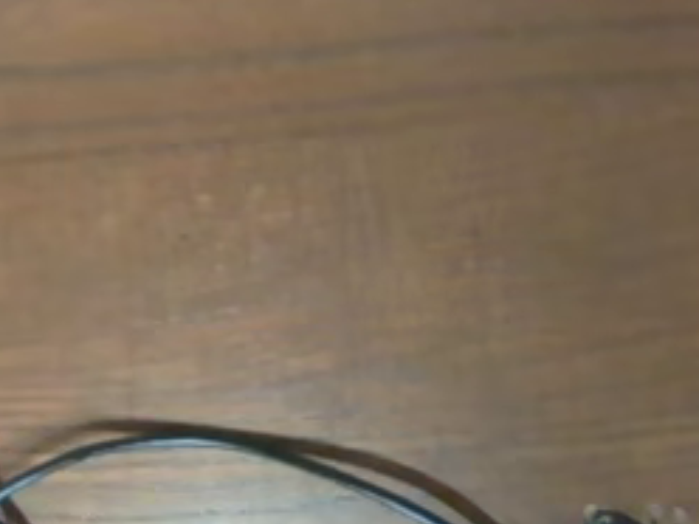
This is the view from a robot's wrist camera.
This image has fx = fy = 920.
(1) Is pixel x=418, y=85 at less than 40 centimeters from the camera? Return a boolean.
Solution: True
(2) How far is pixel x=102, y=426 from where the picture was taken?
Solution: ~32.1 centimeters.
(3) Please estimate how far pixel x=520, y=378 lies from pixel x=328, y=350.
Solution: ~6.0 centimeters.
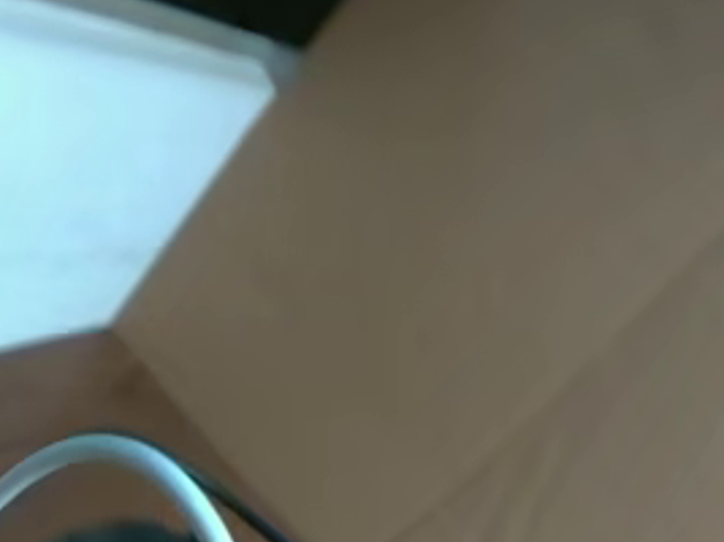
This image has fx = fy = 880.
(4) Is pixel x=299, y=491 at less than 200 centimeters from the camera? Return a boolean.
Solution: True
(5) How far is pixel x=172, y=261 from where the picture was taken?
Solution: ~99.8 centimeters.
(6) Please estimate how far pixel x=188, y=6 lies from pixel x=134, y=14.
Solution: ~11.1 centimeters.
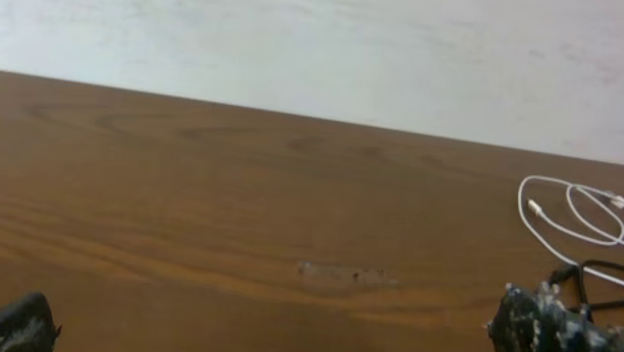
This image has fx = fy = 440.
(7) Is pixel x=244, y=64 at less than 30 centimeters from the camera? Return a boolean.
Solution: False
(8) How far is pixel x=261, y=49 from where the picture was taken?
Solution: ~57.9 centimeters.
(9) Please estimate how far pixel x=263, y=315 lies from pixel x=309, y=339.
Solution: ~3.6 centimeters.
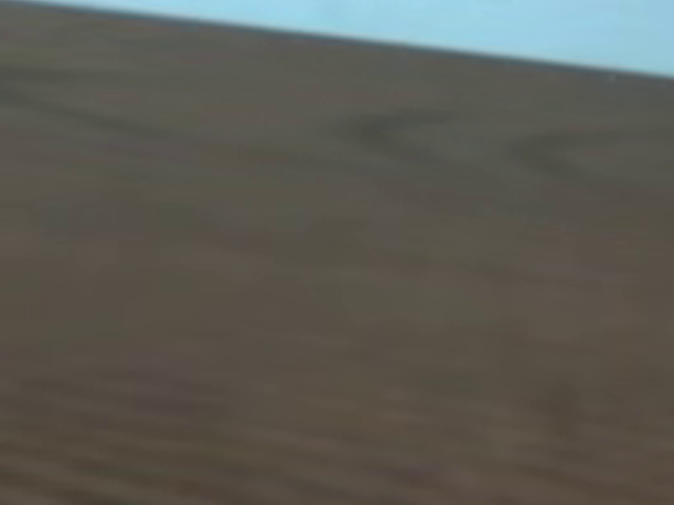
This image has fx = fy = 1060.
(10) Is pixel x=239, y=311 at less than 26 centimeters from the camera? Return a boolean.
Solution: False
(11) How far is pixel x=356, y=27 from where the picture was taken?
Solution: ~61.8 centimeters.
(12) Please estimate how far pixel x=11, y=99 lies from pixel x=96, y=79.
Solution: ~4.5 centimeters.
